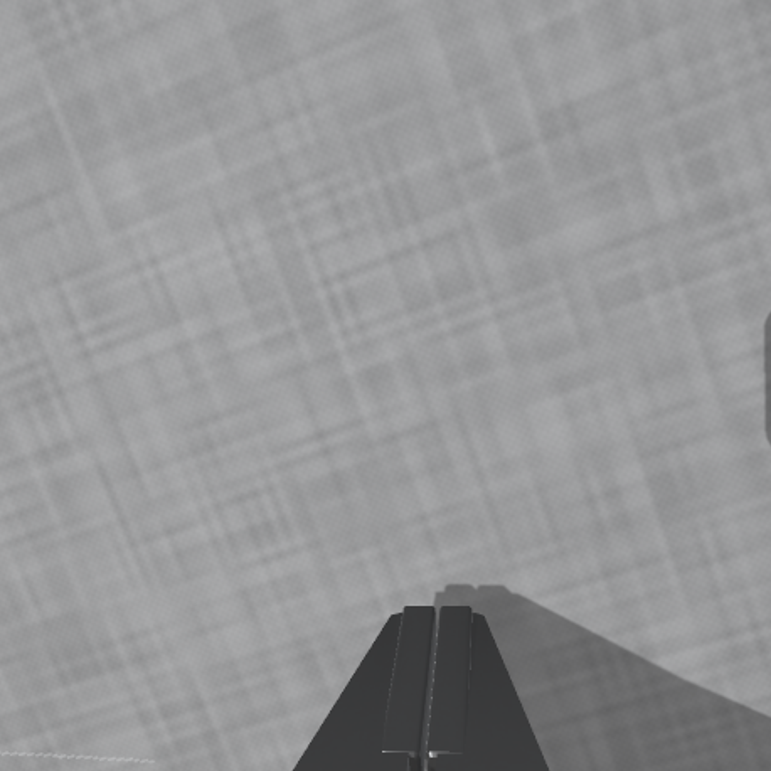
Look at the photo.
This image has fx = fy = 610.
gap fingertips pixel (51,396)	9 centimeters.
pixel (17,692) horizontal offset from tool tip	Left: 10 centimeters.
fingertips to pixel (596,174)	Right: 3 centimeters; up: 8 centimeters; forward: 4 centimeters.
